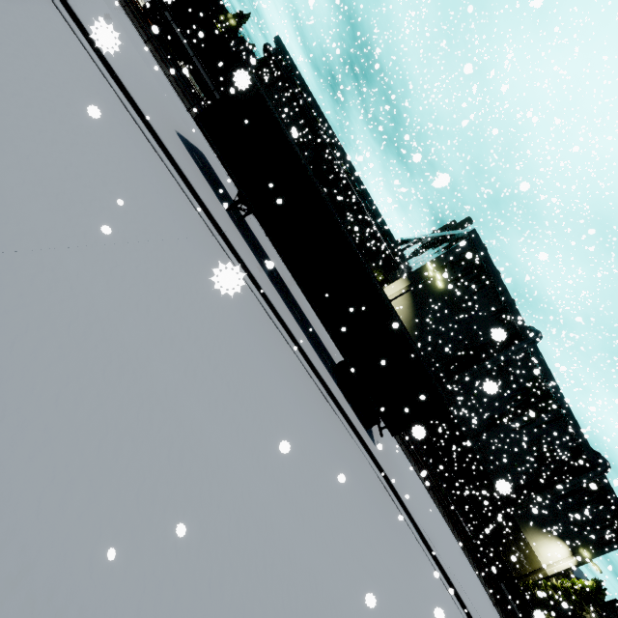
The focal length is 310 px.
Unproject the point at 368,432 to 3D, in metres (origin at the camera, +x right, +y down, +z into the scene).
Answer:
(2.65, 5.50, 13.80)

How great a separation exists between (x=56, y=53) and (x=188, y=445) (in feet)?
30.1

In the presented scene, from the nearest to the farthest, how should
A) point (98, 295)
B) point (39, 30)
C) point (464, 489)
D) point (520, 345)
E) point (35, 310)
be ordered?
point (35, 310) → point (98, 295) → point (39, 30) → point (520, 345) → point (464, 489)

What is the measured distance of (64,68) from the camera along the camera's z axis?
7.00 meters

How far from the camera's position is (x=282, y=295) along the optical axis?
43.3 feet

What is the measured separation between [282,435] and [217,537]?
3.06 metres

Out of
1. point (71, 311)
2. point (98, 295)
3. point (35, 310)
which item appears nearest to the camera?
point (35, 310)

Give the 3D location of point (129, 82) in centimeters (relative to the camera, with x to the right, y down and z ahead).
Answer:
(-584, -739, 1008)

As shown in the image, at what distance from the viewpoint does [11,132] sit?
4.37 m

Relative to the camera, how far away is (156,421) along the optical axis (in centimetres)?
390

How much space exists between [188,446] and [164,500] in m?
0.80

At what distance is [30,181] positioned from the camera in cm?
420

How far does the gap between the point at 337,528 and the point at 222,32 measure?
10457 centimetres

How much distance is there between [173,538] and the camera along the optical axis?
3242 mm

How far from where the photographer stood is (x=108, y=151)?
672 centimetres

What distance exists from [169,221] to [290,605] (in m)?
7.73

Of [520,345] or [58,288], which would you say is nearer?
[58,288]

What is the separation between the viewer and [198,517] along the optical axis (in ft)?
12.0

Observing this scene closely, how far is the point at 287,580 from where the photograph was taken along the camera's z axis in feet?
14.6

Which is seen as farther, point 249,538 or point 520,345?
point 520,345

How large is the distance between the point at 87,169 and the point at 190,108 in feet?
50.7

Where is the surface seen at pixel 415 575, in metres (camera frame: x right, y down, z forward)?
(3.37, 8.39, 9.75)

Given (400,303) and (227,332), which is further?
(400,303)
